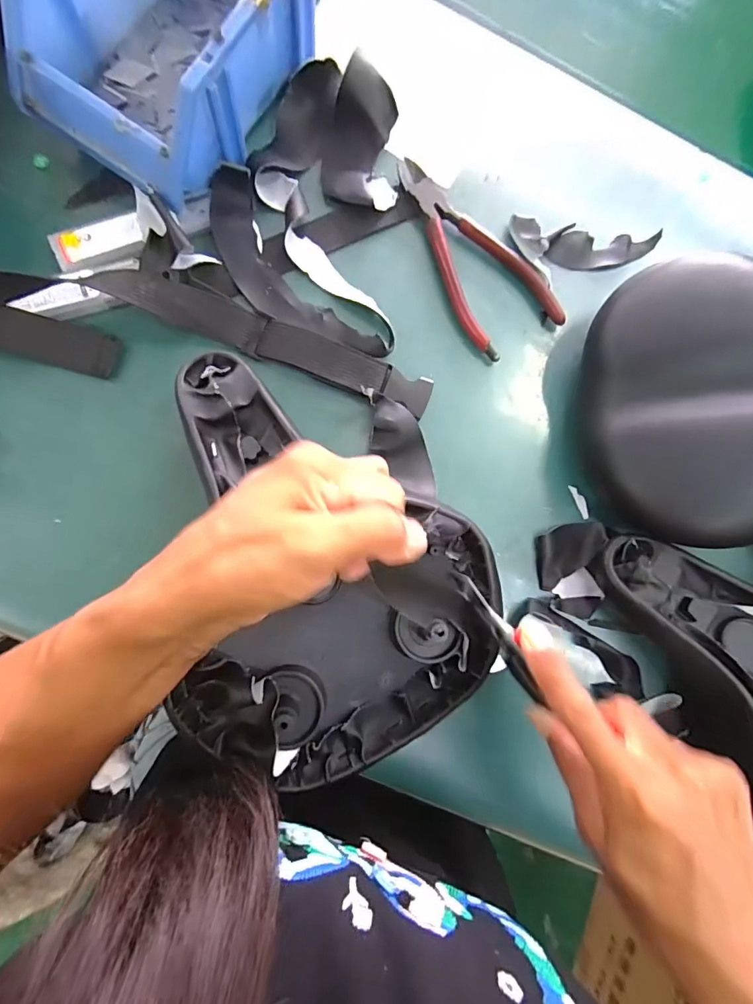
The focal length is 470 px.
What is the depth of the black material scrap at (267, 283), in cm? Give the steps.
Edge pixels: (214, 174), (386, 357)
True size across the line of sight ≈ 16.9 cm
Size in pixels = sqrt((386 - 214)^2 + (357 - 174)^2) = 251 px
Depth = focal length * true size / size in pixels = 470 * 16.9 / 251 = 31.6 cm
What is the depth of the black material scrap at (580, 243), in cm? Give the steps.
Edge pixels: (507, 230), (657, 244)
True size across the line of sight ≈ 11.2 cm
Size in pixels = sqrt((657 - 507)^2 + (244 - 230)^2) = 151 px
Depth = focal length * true size / size in pixels = 470 * 11.2 / 151 = 34.9 cm
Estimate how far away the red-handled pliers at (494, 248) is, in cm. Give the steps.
Edge pixels: (398, 169), (498, 357)
True size across the line of sight ≈ 15.3 cm
Size in pixels = sqrt((498 - 398)^2 + (357 - 169)^2) = 213 px
Depth = focal length * true size / size in pixels = 470 * 15.3 / 213 = 33.8 cm
